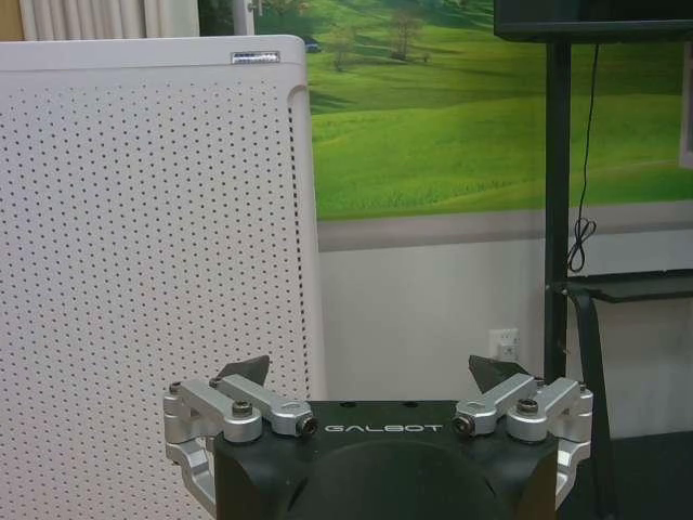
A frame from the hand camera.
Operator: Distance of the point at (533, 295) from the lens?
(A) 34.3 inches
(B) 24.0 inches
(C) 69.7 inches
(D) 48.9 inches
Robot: D
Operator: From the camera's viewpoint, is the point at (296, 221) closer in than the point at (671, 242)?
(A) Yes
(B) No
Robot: A
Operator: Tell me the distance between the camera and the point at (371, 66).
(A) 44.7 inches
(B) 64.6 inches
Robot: A
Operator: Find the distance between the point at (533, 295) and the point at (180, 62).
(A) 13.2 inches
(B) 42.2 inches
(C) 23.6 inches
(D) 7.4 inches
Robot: B
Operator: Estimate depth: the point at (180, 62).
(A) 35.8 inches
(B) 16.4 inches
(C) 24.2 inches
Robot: C
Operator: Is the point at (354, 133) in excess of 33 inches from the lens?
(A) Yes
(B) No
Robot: A
